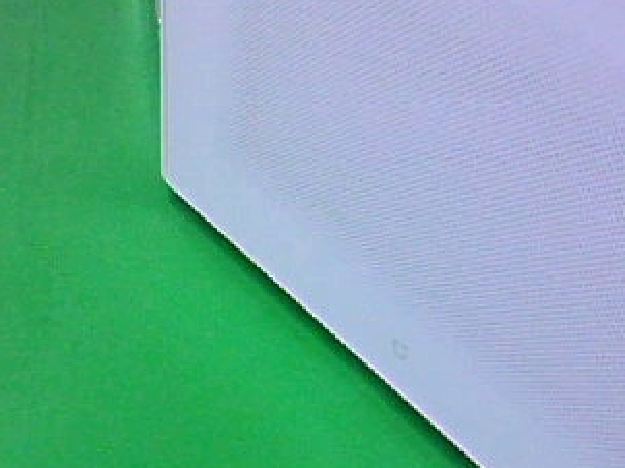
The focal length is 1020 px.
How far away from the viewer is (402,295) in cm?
40.3

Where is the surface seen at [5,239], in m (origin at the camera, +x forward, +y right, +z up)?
(0.507, -0.154, -0.003)

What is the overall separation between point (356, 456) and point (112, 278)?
0.15 metres

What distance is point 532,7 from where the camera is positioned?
29.6cm

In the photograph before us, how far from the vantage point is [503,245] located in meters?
0.34

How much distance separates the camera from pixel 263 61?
16.12 inches

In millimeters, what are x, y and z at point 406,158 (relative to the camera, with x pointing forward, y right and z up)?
(366, 33, 27)

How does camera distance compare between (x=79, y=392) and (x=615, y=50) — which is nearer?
(x=615, y=50)

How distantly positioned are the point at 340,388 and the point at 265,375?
0.03 m

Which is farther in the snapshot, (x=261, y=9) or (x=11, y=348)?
(x=11, y=348)

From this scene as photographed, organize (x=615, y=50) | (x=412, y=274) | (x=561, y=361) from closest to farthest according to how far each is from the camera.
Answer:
1. (x=615, y=50)
2. (x=561, y=361)
3. (x=412, y=274)

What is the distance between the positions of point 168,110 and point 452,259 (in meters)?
0.18

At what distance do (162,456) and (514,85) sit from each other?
217 millimetres

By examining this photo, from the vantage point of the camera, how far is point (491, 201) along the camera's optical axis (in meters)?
0.34

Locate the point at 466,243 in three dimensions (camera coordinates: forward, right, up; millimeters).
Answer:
(359, 54, -3)

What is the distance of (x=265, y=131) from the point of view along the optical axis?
1.415 feet

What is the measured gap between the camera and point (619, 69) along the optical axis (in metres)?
0.28

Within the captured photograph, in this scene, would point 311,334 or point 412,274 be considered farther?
point 311,334

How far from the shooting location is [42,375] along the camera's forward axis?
17.69 inches

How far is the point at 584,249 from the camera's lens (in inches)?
12.48

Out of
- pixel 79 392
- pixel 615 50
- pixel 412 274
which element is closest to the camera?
pixel 615 50

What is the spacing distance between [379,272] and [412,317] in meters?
0.02
